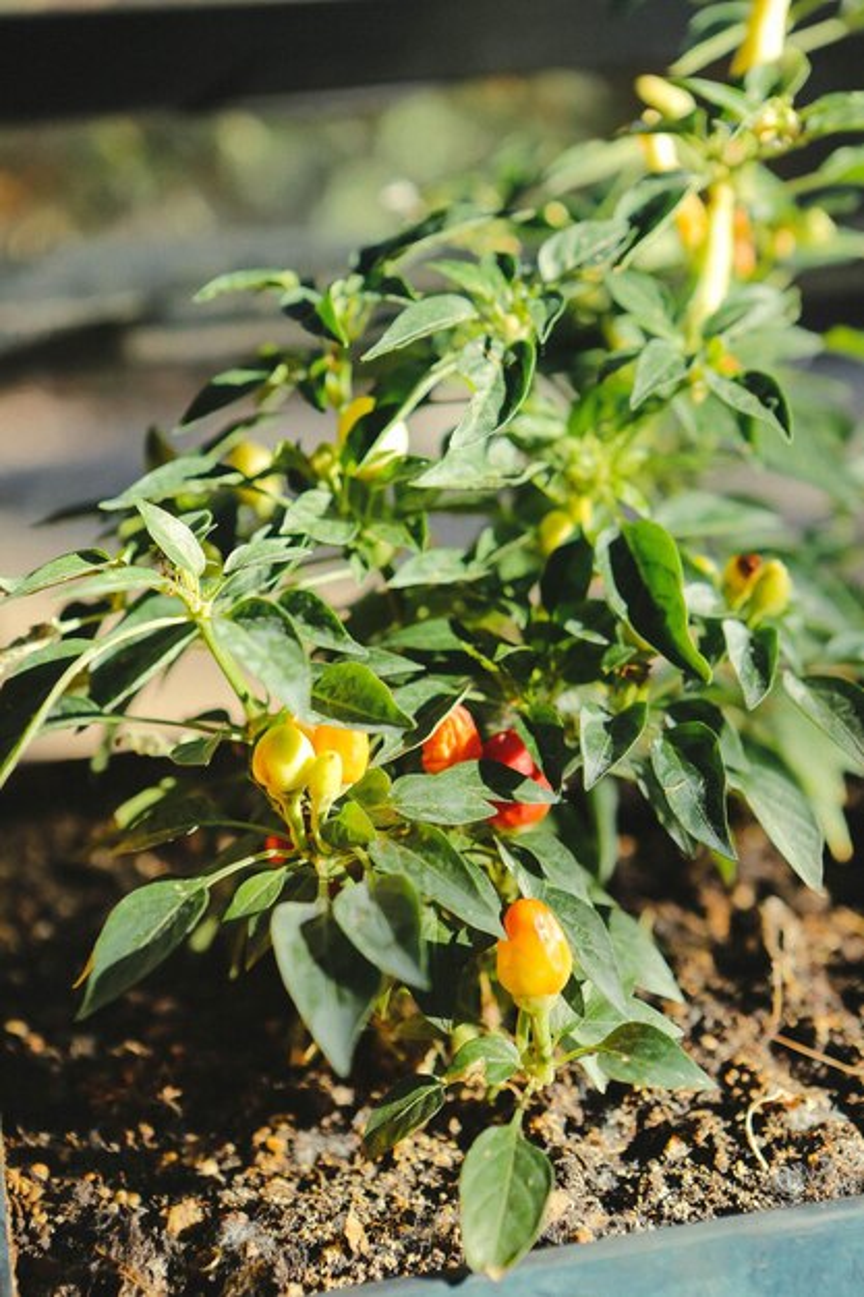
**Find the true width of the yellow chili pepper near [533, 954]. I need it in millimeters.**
about 16 mm

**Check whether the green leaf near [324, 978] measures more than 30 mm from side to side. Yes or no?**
no

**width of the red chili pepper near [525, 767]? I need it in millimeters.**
about 13 mm

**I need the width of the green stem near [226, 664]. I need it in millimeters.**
about 3 mm

